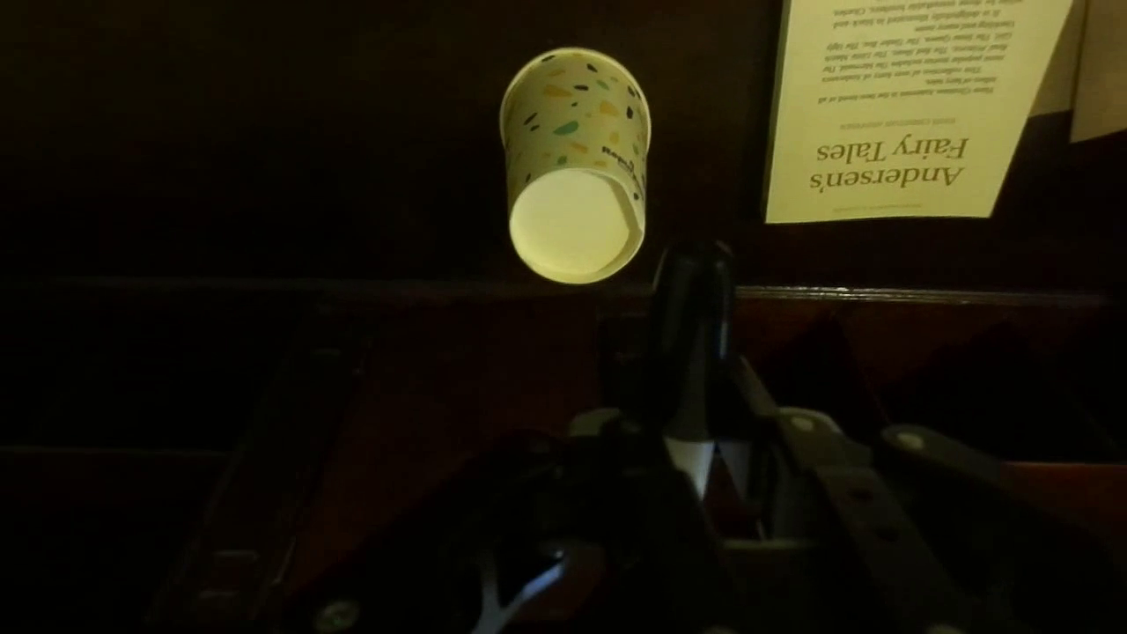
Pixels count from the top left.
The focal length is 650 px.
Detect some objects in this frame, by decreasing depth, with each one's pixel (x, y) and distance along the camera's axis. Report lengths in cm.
1. cream book: [883, 108], 33.9 cm
2. patterned paper cup: [575, 125], 29.3 cm

